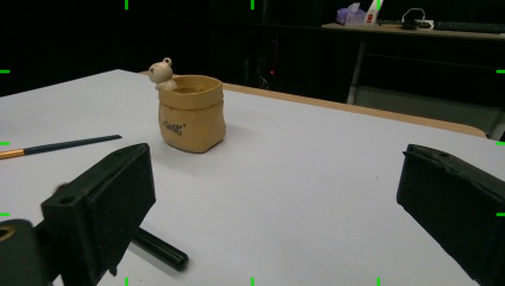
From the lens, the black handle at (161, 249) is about 18.1 cm away.
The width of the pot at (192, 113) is 7.7 cm.
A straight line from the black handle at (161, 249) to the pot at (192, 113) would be 15.2 cm long.
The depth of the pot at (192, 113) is 28.9 cm.
